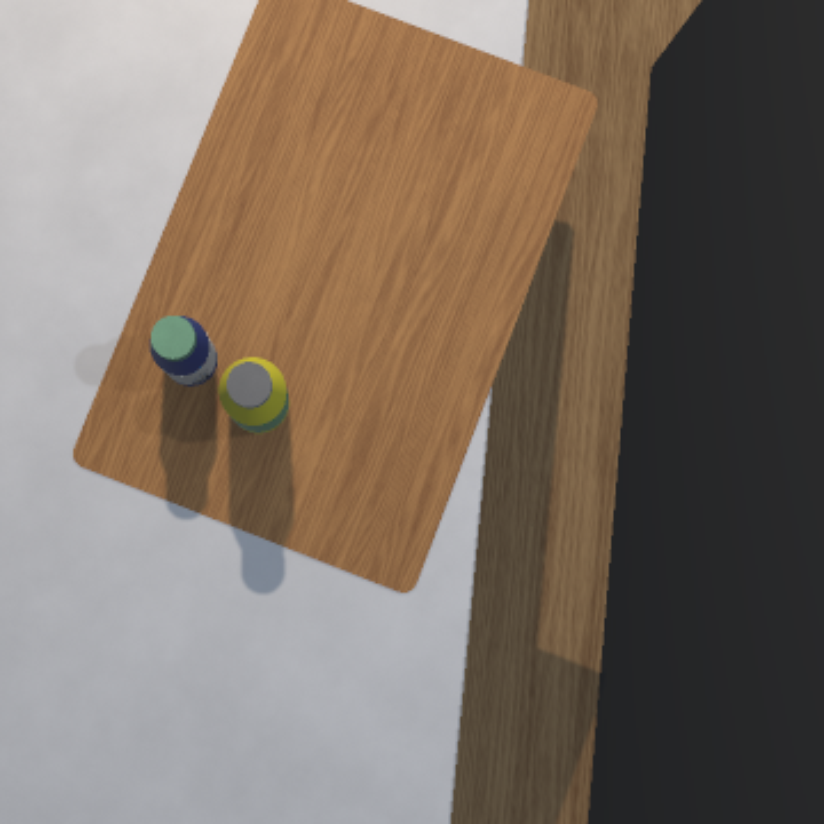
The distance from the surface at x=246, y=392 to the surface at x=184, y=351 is 0.055 m.
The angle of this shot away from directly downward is 7 deg.
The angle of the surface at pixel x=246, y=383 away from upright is 90 deg.
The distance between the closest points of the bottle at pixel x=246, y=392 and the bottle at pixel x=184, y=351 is 0.019 m.
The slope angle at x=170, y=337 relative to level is 0 deg.
